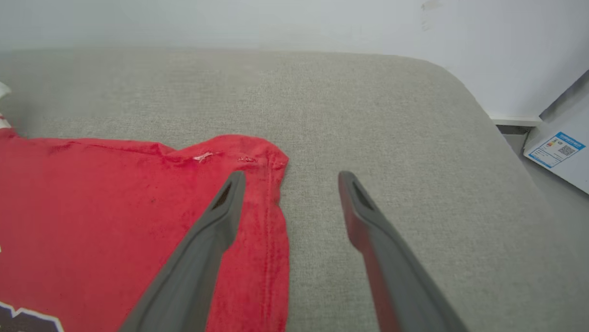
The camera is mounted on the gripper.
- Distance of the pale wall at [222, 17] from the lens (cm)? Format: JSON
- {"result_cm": 49}
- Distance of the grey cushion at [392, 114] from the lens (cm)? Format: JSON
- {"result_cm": 29}
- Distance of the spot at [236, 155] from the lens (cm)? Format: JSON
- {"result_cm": 19}
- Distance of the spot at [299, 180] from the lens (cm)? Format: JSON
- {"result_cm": 22}
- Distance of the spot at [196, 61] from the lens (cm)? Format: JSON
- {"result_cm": 33}
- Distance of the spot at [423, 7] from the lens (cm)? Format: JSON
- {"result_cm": 48}
